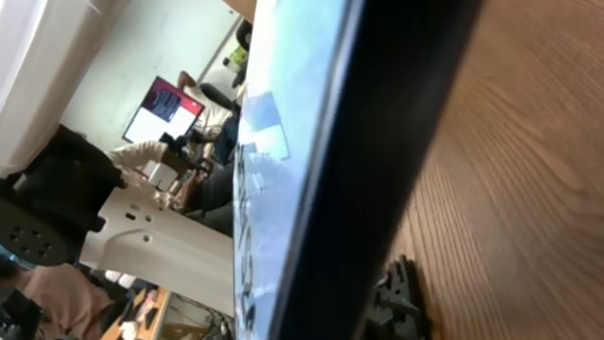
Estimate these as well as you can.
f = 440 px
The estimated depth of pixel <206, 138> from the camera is 289.9 centimeters.
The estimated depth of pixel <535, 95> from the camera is 57.8 centimeters.
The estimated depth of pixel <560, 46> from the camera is 59.3 centimeters.
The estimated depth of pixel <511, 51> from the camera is 67.6 centimeters.
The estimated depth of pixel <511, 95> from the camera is 61.9 centimeters.
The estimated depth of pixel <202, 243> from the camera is 35.5 centimeters.
